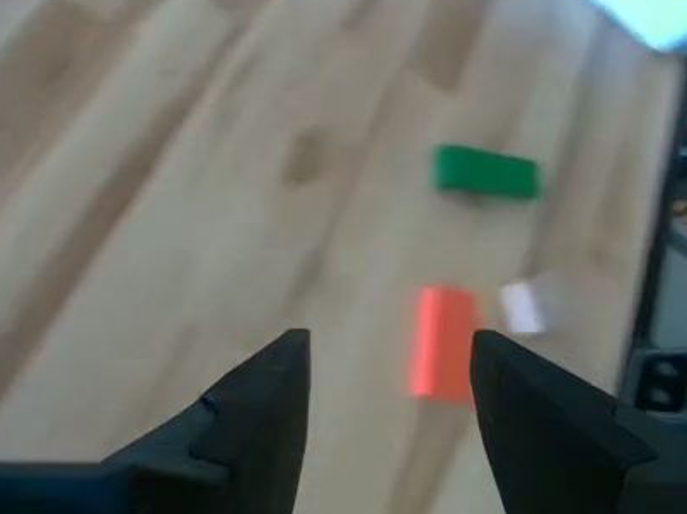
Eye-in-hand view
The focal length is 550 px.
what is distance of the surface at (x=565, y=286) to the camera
About 36.3 cm.
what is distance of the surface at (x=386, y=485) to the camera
About 28.4 cm.
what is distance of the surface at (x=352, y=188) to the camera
About 31.8 cm.
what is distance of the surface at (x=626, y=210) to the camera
About 40.5 cm.
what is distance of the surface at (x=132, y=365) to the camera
About 25.1 cm.
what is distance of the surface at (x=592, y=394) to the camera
About 7.8 cm.
